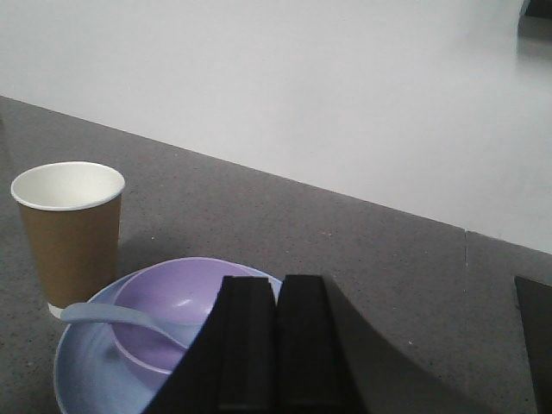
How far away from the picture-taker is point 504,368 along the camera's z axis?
0.42m

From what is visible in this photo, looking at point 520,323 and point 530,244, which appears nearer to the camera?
point 520,323

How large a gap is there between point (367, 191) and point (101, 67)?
55.3 cm

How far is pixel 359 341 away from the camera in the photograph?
81mm

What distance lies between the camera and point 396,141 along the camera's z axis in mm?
658

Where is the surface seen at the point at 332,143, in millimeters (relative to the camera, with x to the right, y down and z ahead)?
(90, -84, 699)

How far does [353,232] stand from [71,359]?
0.39 m

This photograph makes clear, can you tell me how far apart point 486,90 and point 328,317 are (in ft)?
1.92

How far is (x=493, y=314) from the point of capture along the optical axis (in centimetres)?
49.2

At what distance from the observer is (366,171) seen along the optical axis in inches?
27.37

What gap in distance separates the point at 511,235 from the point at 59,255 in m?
0.60

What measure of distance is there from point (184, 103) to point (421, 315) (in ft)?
1.77

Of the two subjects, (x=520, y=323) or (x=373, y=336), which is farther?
(x=520, y=323)

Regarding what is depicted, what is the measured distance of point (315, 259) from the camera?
54.2 centimetres

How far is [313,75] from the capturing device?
2.199ft

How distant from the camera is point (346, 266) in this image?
537 mm

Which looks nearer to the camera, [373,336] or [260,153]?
[373,336]

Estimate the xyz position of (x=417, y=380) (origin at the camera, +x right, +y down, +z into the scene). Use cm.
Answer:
(2.3, 3.0, 7.0)

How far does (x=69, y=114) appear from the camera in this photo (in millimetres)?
898

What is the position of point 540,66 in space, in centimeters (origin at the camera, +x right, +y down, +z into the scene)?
(33.6, -16.4, 55.3)

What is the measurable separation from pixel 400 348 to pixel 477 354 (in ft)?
0.26

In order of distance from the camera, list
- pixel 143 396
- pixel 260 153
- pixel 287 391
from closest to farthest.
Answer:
pixel 287 391 → pixel 143 396 → pixel 260 153

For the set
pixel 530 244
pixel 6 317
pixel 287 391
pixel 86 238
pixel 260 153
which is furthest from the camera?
pixel 260 153
